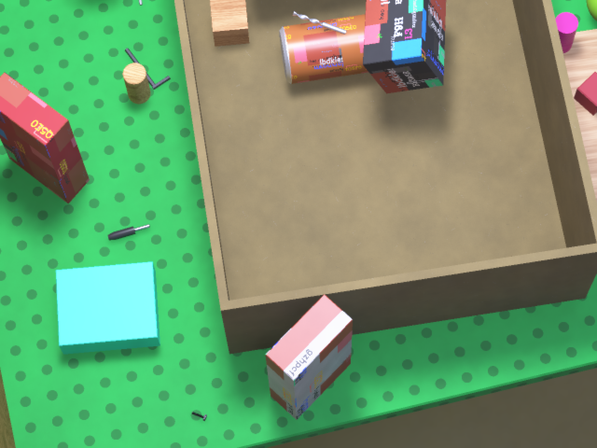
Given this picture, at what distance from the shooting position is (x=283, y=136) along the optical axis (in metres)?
2.08

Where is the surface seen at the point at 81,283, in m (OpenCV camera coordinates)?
(-0.238, 0.065, 1.991)

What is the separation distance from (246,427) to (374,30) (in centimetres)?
45.4

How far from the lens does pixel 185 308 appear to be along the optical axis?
2019mm

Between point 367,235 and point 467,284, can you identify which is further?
point 367,235

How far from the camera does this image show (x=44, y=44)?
6.979 feet

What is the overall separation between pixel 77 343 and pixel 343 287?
0.32 meters

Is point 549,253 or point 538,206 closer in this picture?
point 549,253

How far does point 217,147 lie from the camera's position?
2078 mm

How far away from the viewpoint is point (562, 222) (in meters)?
2.04

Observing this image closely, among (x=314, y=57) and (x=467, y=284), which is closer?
(x=467, y=284)

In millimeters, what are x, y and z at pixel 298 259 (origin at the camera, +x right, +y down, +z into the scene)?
(1, 40, 2032)

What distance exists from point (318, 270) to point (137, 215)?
0.22 m

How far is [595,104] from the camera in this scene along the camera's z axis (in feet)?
6.75

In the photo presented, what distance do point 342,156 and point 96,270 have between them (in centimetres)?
31.1

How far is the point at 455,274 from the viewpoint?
1852 mm

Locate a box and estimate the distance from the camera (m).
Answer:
[107,308], 1.981 m

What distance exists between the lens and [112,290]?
1.99m
